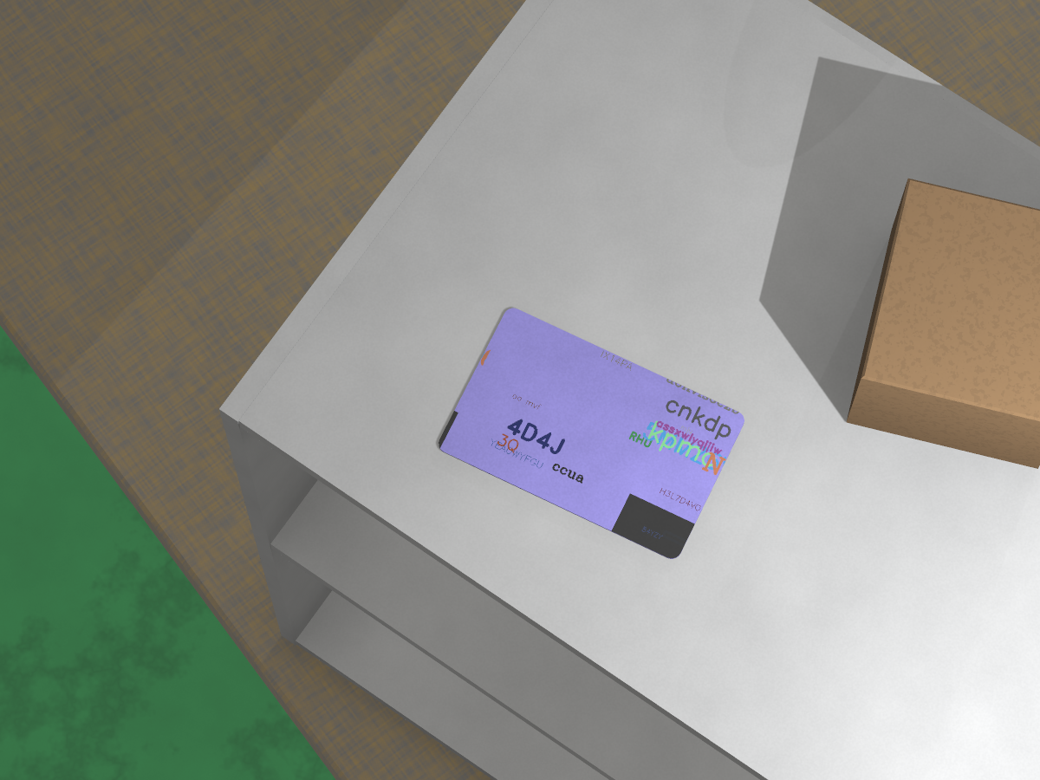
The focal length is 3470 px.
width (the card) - 0.054 metres
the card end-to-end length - 0.086 metres
